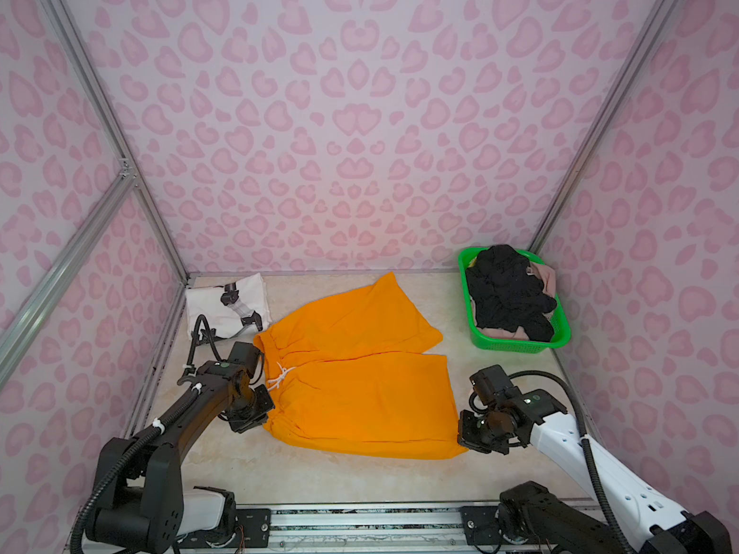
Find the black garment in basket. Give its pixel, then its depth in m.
(507, 297), 1.020 m
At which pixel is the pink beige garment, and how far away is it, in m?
(547, 275), 1.055 m
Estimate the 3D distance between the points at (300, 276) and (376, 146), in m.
0.490
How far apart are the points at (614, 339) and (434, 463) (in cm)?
54.3
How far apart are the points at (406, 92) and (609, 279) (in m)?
0.685
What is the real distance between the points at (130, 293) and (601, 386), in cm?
127.7
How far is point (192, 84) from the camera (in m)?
0.825
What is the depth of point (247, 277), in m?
1.166
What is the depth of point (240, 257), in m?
1.216
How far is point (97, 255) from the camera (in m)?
0.851
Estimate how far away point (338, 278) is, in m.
1.222
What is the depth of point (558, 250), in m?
1.089
